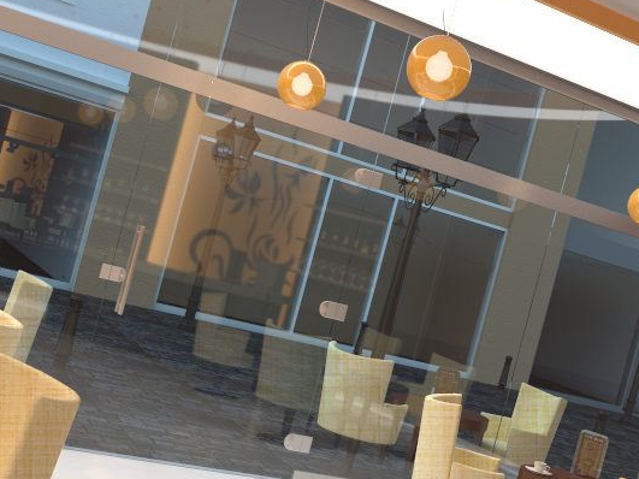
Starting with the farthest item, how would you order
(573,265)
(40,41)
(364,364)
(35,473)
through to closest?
(573,265)
(364,364)
(40,41)
(35,473)

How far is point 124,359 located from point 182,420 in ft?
1.96

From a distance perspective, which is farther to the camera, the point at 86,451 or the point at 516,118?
the point at 516,118

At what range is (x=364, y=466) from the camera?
802 cm

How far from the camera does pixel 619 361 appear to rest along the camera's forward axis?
8.81 meters

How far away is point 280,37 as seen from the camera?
24.6 ft

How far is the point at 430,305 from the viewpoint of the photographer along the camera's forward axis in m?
8.10

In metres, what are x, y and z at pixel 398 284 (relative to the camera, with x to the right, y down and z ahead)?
(0.60, 0.34, 7.99)

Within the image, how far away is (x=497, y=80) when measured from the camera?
815cm

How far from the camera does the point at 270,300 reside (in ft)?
25.0

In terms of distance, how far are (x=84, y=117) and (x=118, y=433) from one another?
83.0 inches

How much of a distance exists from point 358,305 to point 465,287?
0.91 meters

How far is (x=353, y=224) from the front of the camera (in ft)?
25.7

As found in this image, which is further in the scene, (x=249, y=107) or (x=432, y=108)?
(x=432, y=108)

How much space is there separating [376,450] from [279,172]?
7.32 feet

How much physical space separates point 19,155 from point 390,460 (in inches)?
136

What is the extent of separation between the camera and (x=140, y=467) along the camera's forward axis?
23.6ft

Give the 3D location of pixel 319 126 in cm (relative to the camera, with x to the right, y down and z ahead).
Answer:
(1, -80, 765)

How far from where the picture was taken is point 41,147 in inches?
275

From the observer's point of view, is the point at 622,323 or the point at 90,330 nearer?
the point at 90,330

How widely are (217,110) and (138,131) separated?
21.6 inches

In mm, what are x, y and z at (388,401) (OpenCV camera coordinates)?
(518, 1226, 8039)

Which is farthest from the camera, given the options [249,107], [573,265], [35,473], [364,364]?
[573,265]
